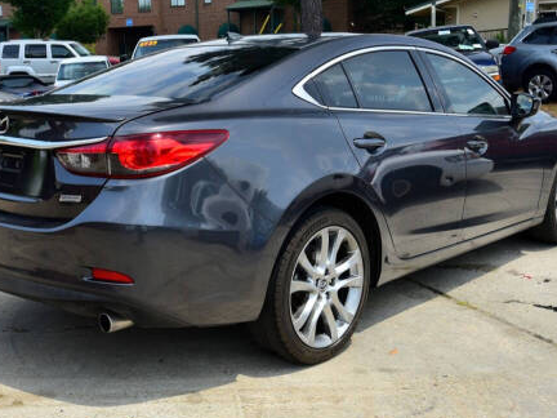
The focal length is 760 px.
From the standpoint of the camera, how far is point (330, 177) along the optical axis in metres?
3.56

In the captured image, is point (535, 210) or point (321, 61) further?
point (535, 210)

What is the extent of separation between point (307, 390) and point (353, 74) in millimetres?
1683

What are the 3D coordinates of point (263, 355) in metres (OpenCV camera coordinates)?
(-0.07, 0.73, 3.82)

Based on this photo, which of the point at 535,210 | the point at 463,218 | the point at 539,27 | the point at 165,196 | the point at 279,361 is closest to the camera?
the point at 165,196

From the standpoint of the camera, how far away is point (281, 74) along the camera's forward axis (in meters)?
3.70

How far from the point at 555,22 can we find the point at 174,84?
14618 millimetres

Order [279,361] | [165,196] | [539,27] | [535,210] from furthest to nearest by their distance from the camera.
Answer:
[539,27] → [535,210] → [279,361] → [165,196]

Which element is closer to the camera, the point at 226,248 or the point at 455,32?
the point at 226,248

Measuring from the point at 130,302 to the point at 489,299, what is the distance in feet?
8.21

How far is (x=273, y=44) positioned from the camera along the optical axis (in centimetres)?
419

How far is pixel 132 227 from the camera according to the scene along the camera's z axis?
3.04m

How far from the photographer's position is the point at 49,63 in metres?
25.8

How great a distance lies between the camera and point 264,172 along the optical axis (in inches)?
131

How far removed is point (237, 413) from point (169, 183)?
1.01 m

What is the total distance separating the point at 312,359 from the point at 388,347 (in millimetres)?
502

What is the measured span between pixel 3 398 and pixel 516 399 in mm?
2246

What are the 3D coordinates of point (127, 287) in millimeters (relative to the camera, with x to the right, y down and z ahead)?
(-620, 319, 3097)

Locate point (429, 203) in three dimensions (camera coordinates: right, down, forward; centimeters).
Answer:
(85, -3, 426)

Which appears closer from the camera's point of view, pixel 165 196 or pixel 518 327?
pixel 165 196

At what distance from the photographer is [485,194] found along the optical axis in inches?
187

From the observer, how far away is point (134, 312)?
10.4 ft

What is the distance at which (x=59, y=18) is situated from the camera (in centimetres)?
4351
